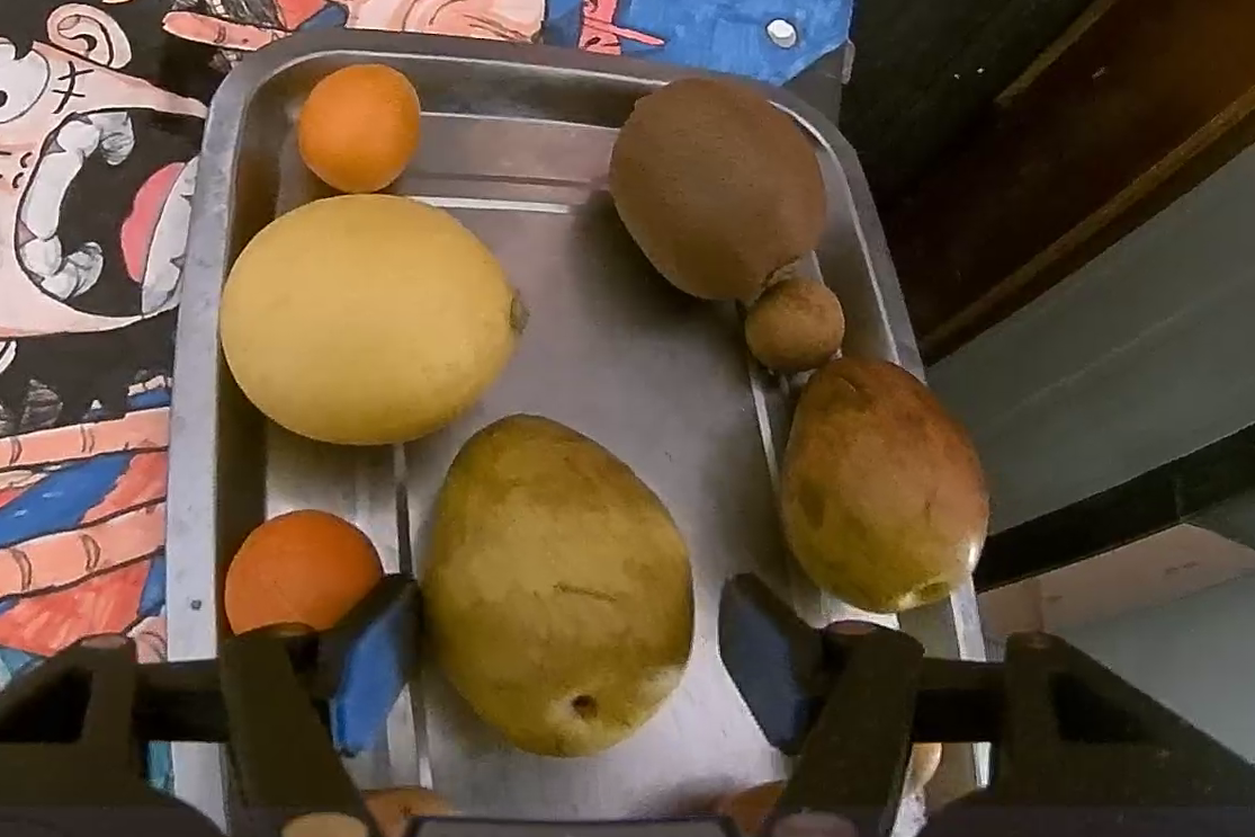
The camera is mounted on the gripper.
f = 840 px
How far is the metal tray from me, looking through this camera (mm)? about 178 millimeters
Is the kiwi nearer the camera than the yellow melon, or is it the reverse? the yellow melon
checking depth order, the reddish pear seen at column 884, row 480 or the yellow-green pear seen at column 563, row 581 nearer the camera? the yellow-green pear
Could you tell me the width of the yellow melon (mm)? about 58 millimeters
